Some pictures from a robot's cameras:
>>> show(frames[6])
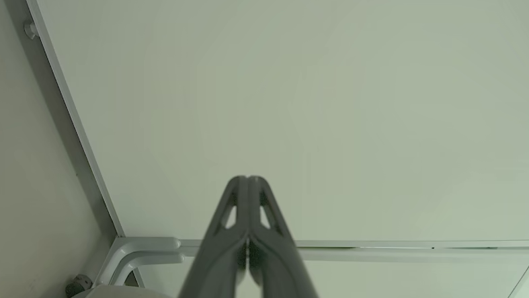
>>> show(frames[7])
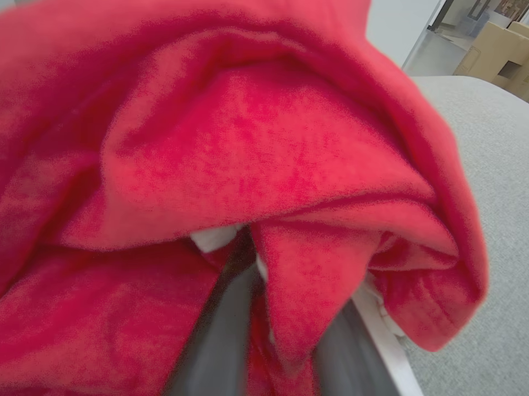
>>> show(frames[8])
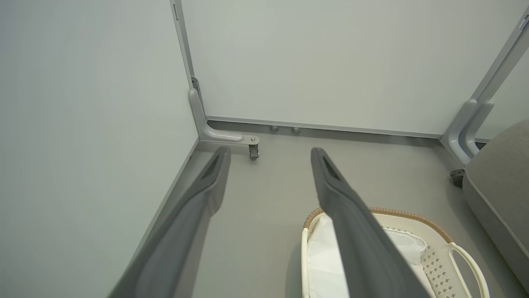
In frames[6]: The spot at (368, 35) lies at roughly 61 cm from the camera.
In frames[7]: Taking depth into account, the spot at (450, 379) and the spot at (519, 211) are 22 cm apart.
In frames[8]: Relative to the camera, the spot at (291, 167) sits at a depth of 71 cm.
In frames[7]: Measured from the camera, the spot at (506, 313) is 18 cm away.
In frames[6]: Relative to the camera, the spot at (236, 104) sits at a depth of 68 cm.
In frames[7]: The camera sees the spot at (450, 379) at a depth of 14 cm.
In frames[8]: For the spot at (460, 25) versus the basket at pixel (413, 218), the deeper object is the spot at (460, 25).
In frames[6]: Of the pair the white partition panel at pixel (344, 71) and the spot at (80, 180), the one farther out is the spot at (80, 180).
